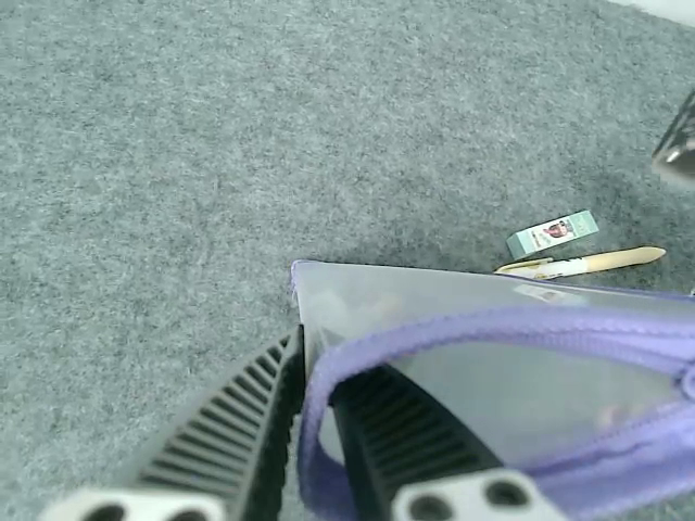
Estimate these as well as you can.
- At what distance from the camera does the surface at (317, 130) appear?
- Approximately 330 mm.
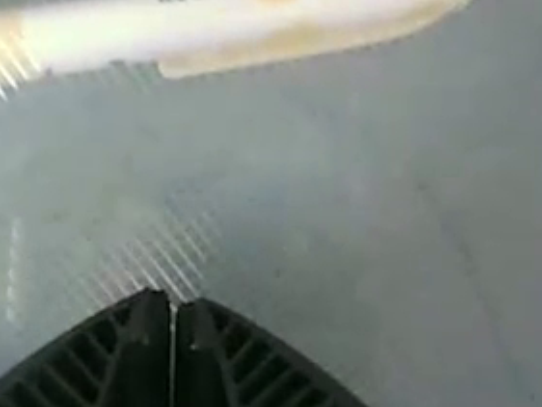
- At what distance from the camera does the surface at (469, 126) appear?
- Approximately 161 mm.
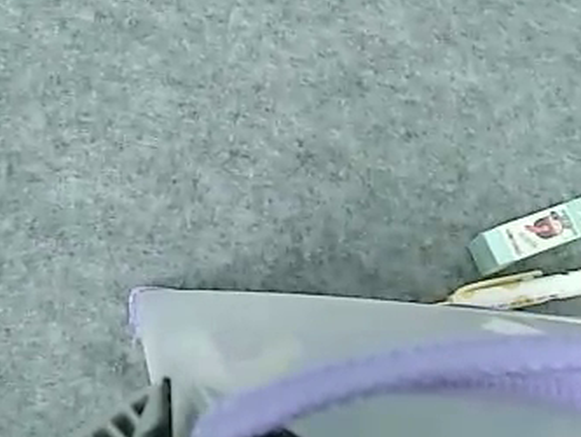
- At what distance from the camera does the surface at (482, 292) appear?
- Approximately 324 mm.
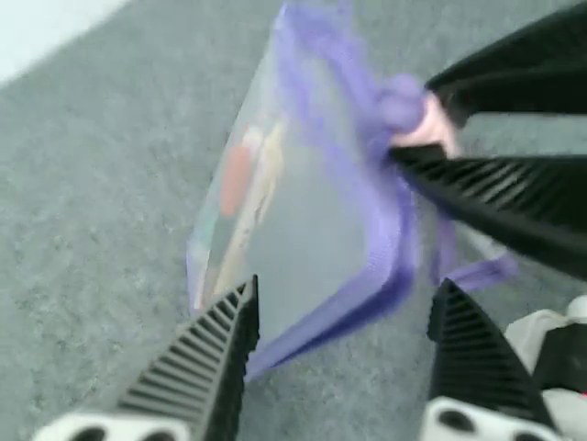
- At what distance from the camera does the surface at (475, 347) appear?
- Approximately 95 mm.
